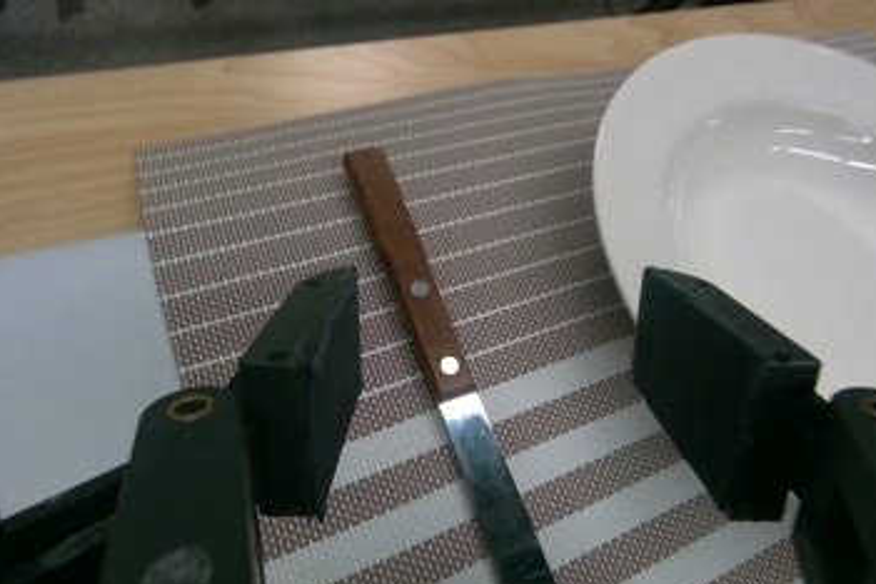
the brown wooden handle physical width: 1.4cm
the white plate depth value: 24.5cm
greater camera distance (the knife, the striped placemat): The striped placemat
measured depth of the brown wooden handle: 20.1cm
